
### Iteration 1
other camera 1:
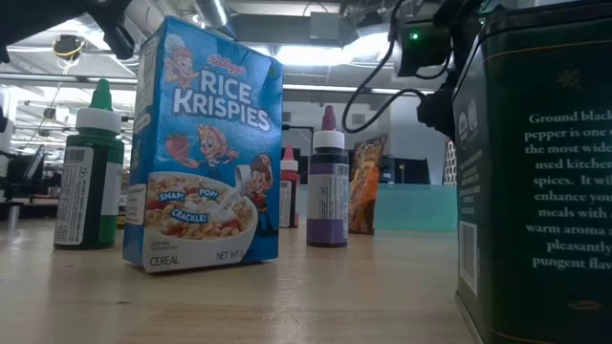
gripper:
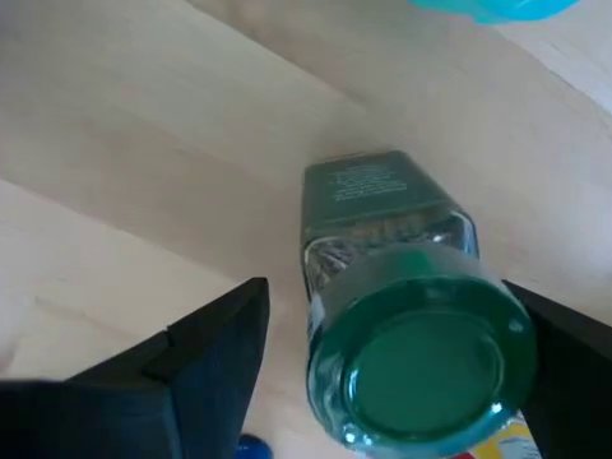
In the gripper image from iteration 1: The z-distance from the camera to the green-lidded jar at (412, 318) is 3 in.

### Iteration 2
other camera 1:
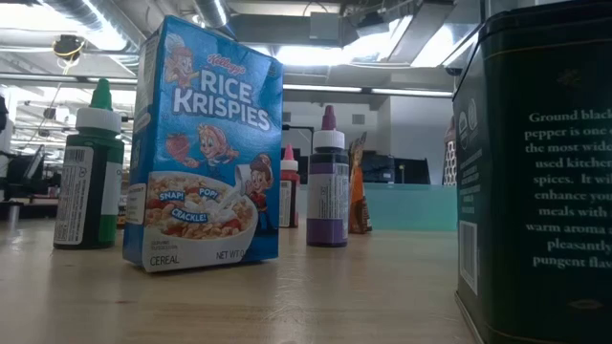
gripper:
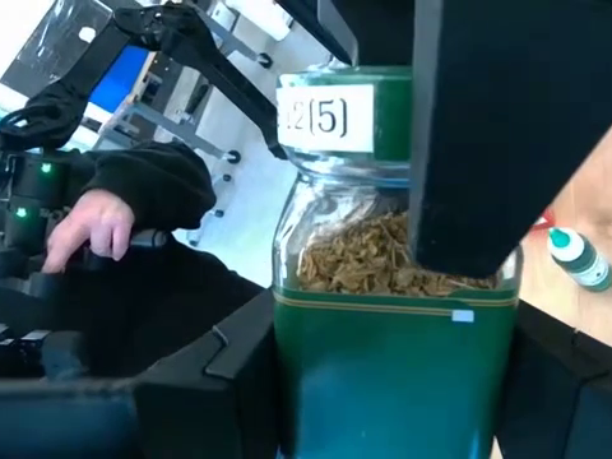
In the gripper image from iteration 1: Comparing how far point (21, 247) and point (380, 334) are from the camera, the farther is point (21, 247).
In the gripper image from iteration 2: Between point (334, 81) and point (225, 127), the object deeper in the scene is point (225, 127).
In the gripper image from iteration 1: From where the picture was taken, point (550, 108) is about 6 in away.
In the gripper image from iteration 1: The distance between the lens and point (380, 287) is 3 in.
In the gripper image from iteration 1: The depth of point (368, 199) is 4 in.
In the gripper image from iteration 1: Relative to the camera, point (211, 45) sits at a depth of 6 in.
